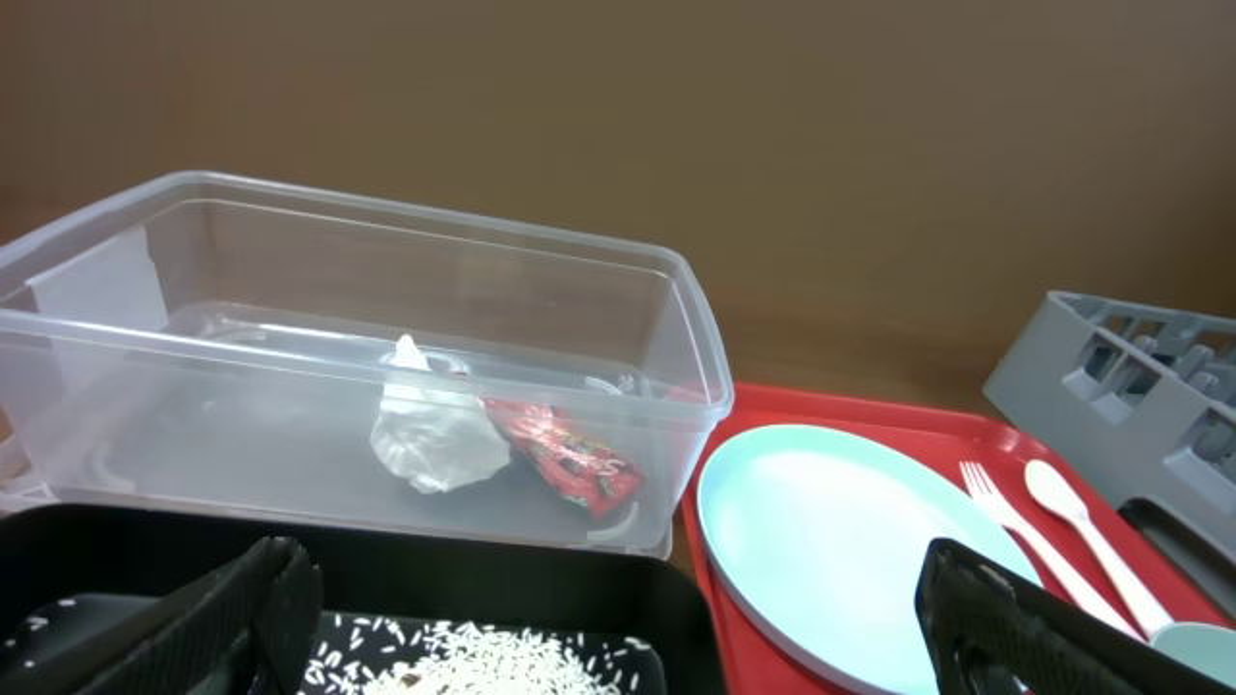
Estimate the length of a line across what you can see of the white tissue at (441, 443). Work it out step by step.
True size: about 5.7 cm
Edge pixels: (373, 432), (509, 454)
Size in the image = sqrt((509 - 373)^2 + (454 - 432)^2) = 138 px
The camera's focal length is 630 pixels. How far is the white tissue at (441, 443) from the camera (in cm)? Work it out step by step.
Depth = focal length * true size / size in the image = 630 * 5.7 / 138 = 26.0 cm
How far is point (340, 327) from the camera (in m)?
0.43
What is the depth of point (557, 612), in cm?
27.1
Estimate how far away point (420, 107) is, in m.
0.54
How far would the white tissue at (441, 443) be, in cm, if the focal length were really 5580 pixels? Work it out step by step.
Depth = focal length * true size / size in the image = 5580 * 5.7 / 138 = 230.5 cm
